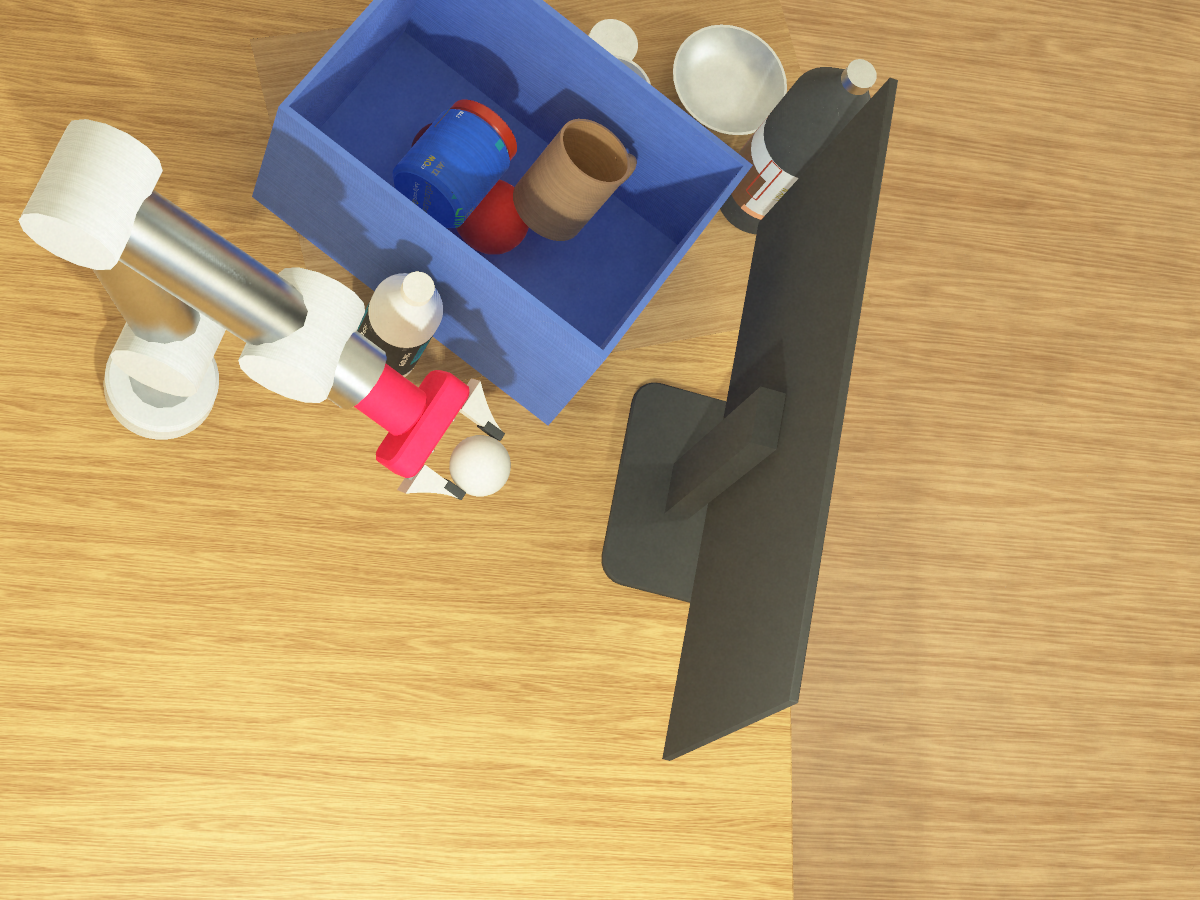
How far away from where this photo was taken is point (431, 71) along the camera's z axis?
7.427 ft

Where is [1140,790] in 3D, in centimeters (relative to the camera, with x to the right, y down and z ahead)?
(75.4, 47.5, 299.2)

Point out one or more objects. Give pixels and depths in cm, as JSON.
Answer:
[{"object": "jar", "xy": [456, 162], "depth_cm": 207.8}, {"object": "bottle", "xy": [403, 318], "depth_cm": 201.8}]

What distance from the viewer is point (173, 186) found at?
2.158 m

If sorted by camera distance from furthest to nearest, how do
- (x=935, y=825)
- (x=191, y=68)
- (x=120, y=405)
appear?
(x=935, y=825), (x=191, y=68), (x=120, y=405)

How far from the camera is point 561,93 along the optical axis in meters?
2.179

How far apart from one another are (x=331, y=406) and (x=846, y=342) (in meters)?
0.572

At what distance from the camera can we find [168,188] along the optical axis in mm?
2156

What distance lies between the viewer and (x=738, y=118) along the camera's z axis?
234.4 centimetres

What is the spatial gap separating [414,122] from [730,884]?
0.845 metres

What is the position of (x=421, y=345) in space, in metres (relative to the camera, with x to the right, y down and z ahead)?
(-0.172, -0.101, 2.064)

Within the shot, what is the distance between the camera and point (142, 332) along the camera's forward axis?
6.144ft

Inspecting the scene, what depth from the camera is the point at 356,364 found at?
187.6 centimetres

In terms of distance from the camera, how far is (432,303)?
6.646 ft

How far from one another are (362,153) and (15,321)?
0.394 m

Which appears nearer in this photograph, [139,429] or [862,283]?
[862,283]

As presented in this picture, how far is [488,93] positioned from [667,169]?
8.96 inches
